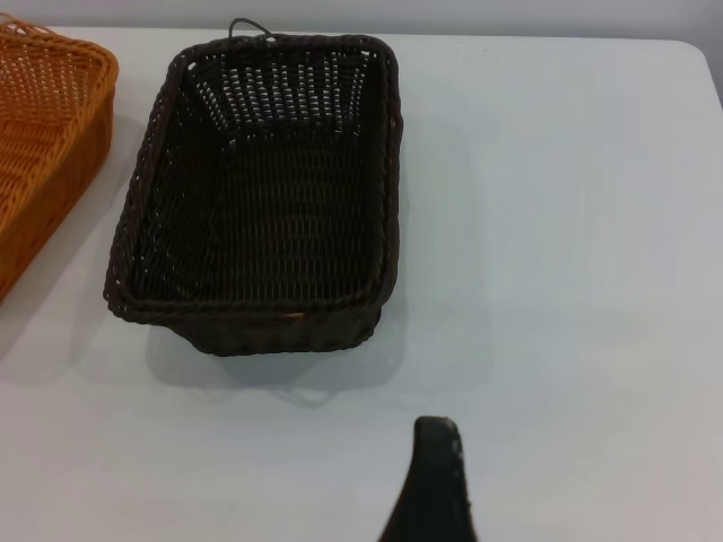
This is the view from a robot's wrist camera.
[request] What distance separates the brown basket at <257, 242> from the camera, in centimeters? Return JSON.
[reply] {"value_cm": 58.2}
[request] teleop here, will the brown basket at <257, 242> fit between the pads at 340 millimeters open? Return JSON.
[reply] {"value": true}
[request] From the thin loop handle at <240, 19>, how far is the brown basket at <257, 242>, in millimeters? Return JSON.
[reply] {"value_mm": 316}
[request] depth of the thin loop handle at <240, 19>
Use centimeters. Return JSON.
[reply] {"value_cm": 76.3}
